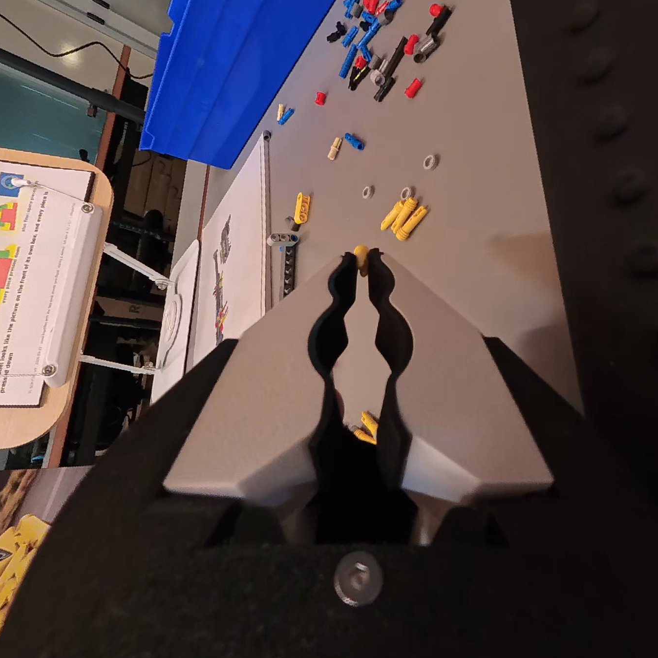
1. How far does pixel <411, 510> lie from the point of view of this shot?
17.3 cm
2. Camera-to-pixel <381, 492> range?
18.3 cm
3. Depth to pixel <110, 322>, please.
169.7 cm
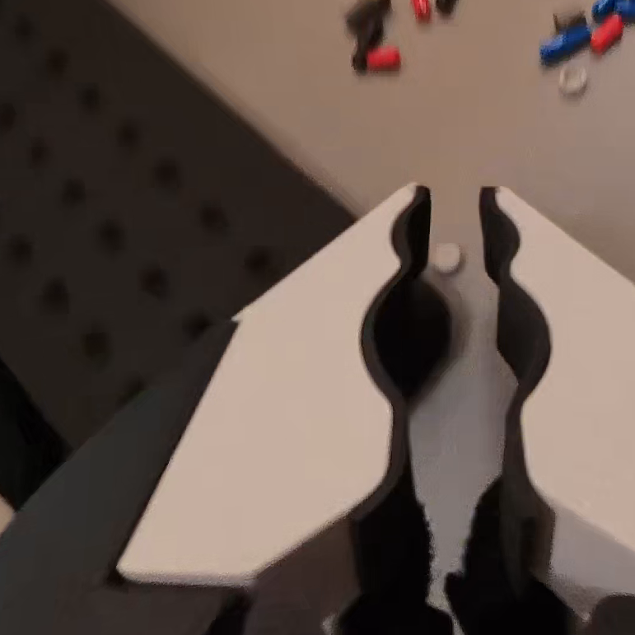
4. How far does pixel <89, 511> lie from the point of view of this shot?
7.8 cm
5. Camera-to-pixel <249, 416> range?
8.5 cm
6. Depth to pixel <38, 27>, please.
24.0 cm
